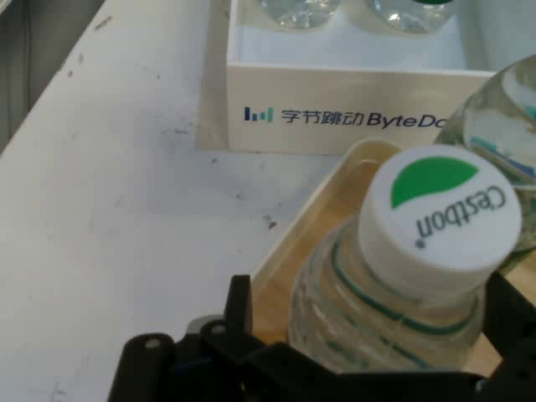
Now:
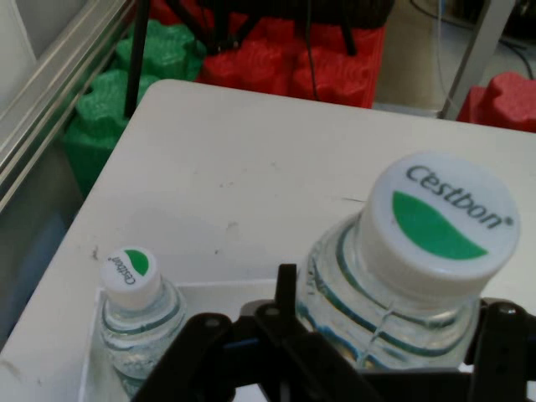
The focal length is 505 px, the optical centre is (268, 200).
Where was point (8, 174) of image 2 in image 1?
out of view
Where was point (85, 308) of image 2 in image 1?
out of view
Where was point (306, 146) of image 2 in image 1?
out of view
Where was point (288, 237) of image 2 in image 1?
out of view
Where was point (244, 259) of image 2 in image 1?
out of view
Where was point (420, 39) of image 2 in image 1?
out of view
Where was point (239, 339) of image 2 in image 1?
on the gripper
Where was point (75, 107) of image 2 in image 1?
out of view
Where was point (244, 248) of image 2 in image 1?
out of view
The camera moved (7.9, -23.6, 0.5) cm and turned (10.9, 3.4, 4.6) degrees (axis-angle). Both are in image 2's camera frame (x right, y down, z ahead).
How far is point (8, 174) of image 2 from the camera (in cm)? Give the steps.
In image 1: out of view, so can't triangulate
Depth by eye ≈ 62.7 cm
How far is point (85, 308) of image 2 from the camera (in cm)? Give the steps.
In image 1: out of view, so can't triangulate
Depth by eye ≈ 48.4 cm
